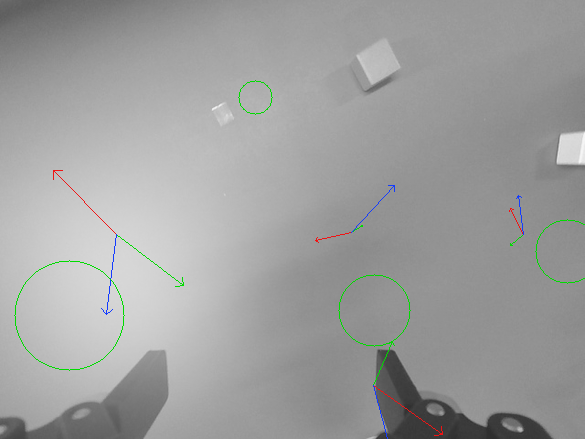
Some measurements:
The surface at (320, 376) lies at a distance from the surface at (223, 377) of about 17.4cm.
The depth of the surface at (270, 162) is 56.8cm.
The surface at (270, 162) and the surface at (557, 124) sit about 47.7cm from each other.
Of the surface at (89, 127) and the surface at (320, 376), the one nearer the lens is the surface at (89, 127).
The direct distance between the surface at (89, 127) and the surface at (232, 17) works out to 27.6cm.
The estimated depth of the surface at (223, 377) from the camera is 63.0cm.
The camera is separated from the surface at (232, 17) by 52.6cm.
